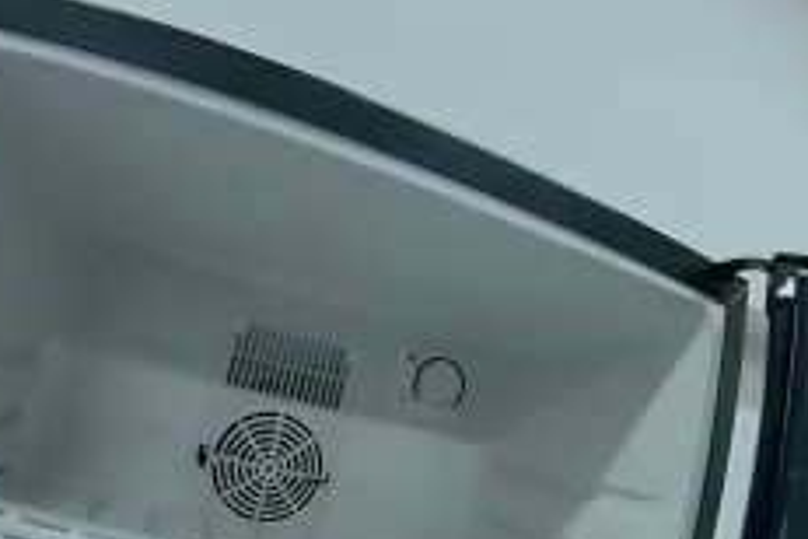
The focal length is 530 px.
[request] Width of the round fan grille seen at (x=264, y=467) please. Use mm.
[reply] approximately 84 millimeters
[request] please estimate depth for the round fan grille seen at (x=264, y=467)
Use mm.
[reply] approximately 370 millimeters
